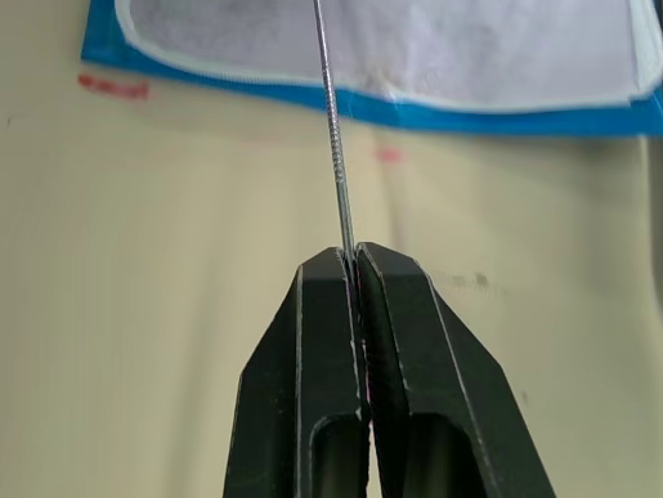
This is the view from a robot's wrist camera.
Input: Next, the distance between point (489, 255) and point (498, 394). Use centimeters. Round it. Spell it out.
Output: Twelve centimetres
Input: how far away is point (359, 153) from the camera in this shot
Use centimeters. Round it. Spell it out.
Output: Seventeen centimetres
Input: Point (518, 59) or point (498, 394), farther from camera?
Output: Point (518, 59)
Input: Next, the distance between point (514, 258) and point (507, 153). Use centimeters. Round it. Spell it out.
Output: Four centimetres
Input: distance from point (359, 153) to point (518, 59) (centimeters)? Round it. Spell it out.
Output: Seven centimetres
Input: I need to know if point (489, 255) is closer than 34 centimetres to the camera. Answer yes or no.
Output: Yes
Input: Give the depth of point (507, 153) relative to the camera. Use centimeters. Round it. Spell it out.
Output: Eighteen centimetres
